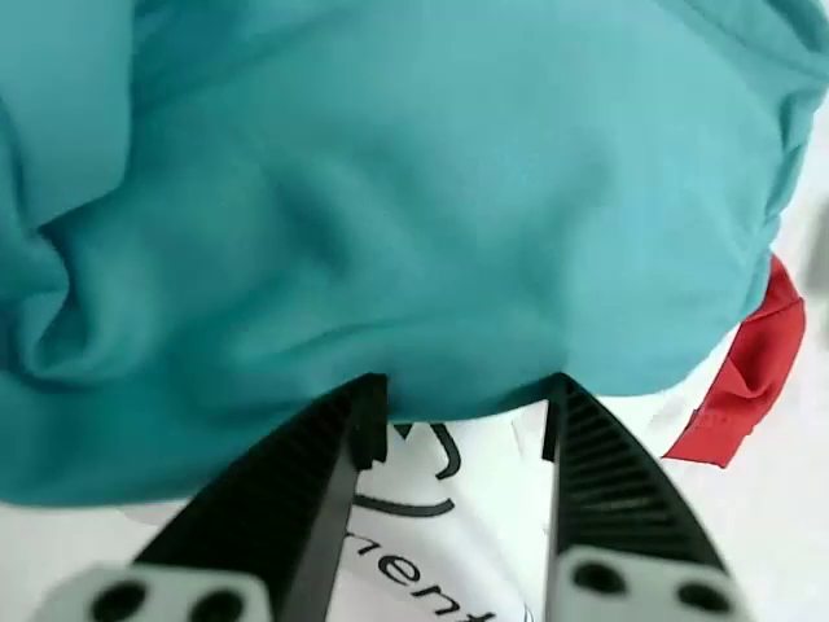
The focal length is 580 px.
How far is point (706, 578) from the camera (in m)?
0.075
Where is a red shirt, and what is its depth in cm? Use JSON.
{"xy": [744, 376], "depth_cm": 20.4}
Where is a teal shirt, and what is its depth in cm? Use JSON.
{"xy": [389, 195], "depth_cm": 14.2}
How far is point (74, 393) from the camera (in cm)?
14.8
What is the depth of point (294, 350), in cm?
14.3
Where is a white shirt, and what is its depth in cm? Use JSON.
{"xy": [455, 517], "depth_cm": 16.0}
